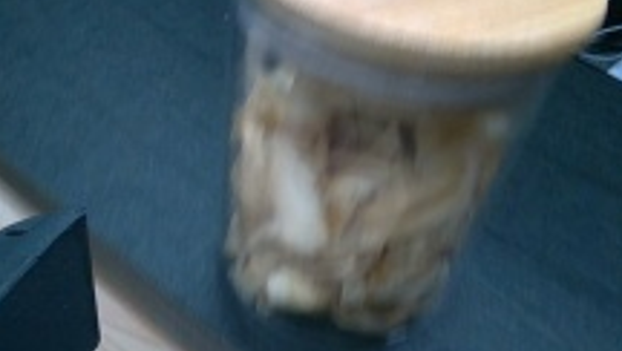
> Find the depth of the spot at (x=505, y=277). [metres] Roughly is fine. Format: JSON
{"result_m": 0.21}
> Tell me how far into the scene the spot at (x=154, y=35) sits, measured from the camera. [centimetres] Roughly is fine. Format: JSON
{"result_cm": 29}
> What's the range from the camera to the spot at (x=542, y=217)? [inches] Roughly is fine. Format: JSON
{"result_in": 9}
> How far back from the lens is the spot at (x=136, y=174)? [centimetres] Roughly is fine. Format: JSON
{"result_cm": 22}
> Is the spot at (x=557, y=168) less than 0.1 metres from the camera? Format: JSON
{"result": false}
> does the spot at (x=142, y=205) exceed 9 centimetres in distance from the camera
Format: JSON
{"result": true}
